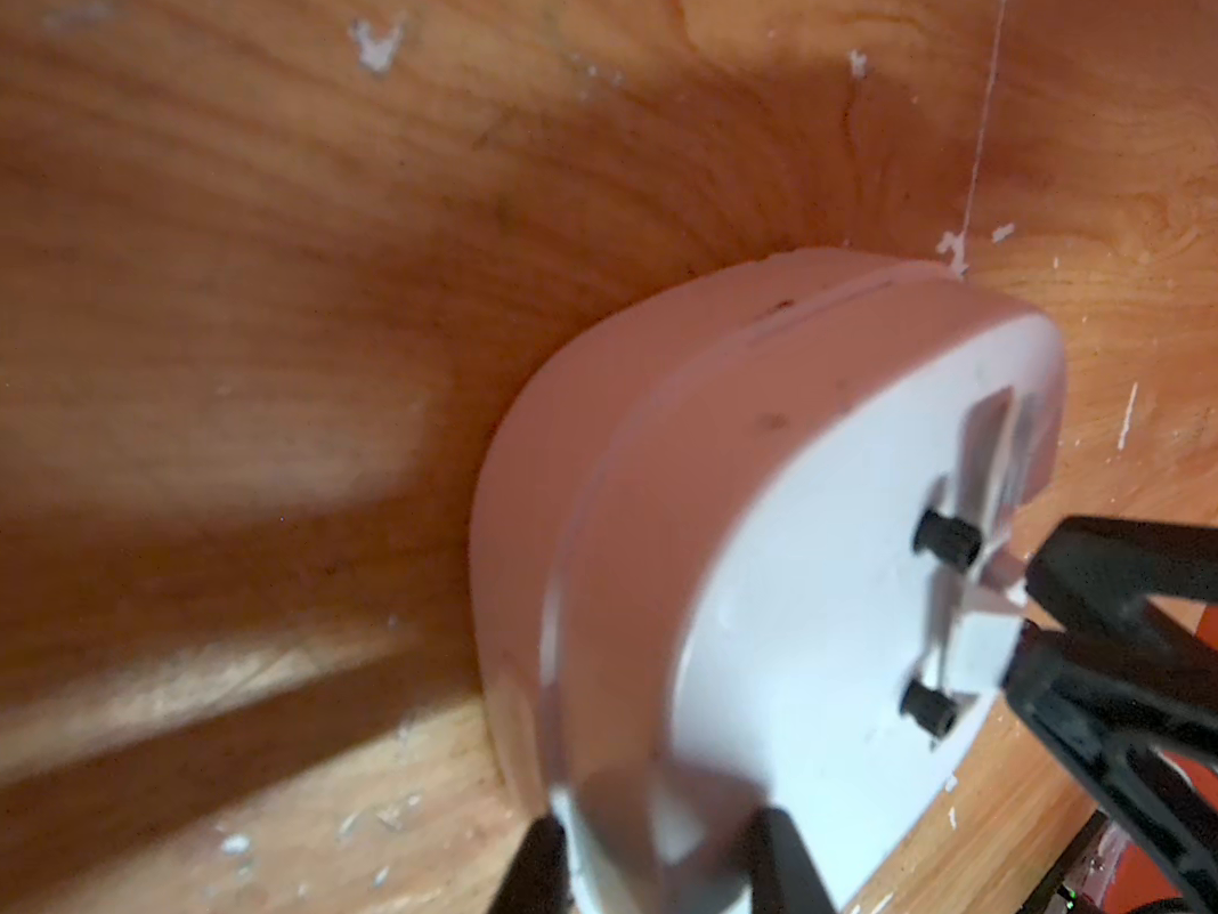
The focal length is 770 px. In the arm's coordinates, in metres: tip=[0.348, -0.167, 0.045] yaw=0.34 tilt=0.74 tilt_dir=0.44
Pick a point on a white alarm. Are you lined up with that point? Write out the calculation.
White alarm: at (745, 587)
Going straight down, the gripper lands at: (657, 851)
Offset right in the image ≈ 0.008 m
Offset up in the image ≈ 0.037 m
Image right, in the arm's axes = (cos(yaw), sin(yaw)) = (cos(0.34), sin(0.34)) = (0.943, 0.333)
Image up, in the arm's axes = (-sin(yaw), cos(yaw)) = (-0.333, 0.943)
Move = offset right × image right + offset up × image up = 0.008 × (0.943, 0.333) + 0.037 × (-0.333, 0.943) = (-0.005, 0.038) m
New position = tip + move = (0.348, -0.167) + (-0.005, 0.038) = (0.343, -0.129) m
Length of the move = √((-0.005)² + 0.038²) = 0.038 m
Lined up (within 0.02 m)? 0.038 ≥ 0.02, so no
